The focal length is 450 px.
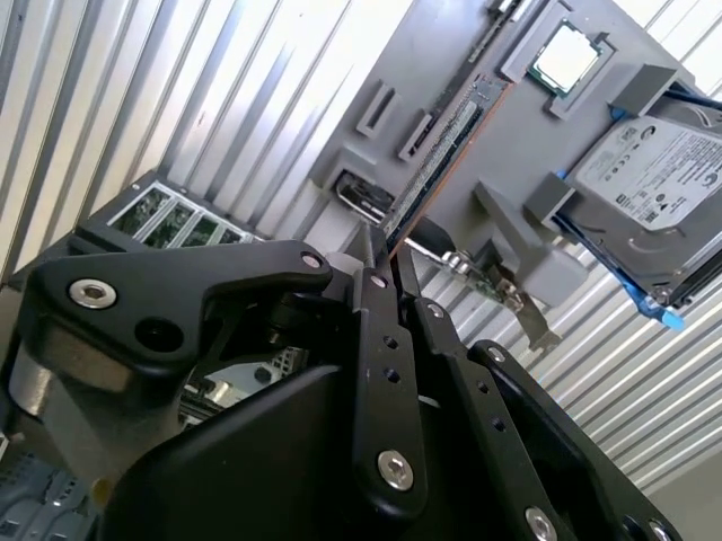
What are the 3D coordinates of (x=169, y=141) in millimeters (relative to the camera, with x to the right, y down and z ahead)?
(-145, -98, 338)

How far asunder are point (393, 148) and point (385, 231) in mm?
206

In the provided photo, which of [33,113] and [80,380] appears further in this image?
[33,113]

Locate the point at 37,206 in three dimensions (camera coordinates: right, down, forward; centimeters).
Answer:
(-26.4, -5.2, 36.2)

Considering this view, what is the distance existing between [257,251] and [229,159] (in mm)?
271

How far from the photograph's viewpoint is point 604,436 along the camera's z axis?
0.510 metres

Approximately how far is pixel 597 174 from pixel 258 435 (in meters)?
0.325

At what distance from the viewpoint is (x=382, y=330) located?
0.095 m

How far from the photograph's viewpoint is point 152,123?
0.332 m

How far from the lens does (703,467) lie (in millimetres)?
533

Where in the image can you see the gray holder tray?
[508,142]

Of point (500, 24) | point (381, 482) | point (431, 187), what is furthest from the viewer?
point (500, 24)

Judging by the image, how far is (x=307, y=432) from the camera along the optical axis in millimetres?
71

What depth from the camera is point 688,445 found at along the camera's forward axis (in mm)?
519

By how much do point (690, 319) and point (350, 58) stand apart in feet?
1.331

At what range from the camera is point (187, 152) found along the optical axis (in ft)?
1.123

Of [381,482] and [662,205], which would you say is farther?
[662,205]

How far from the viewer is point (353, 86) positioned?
0.320 metres
